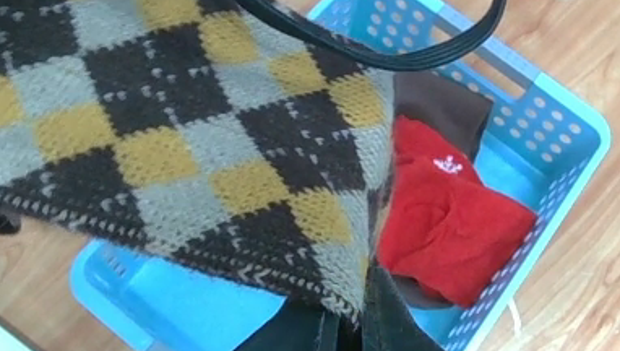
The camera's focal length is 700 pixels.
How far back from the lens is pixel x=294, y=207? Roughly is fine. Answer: Roughly 5 inches.
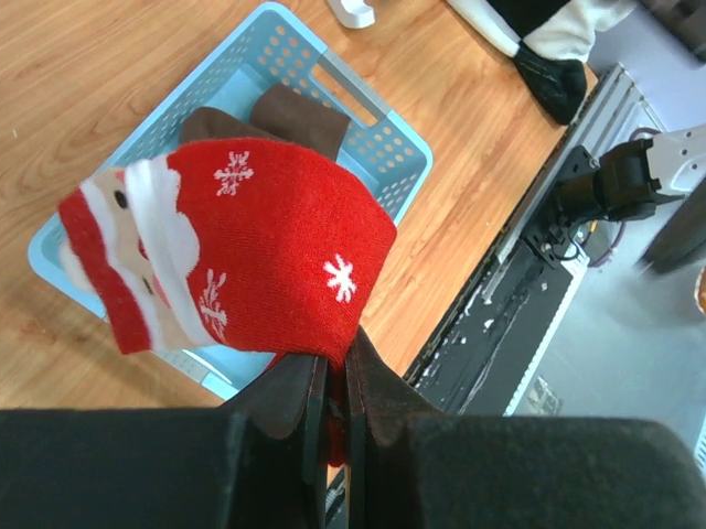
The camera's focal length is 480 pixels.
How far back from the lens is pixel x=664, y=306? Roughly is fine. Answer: Roughly 30 inches.
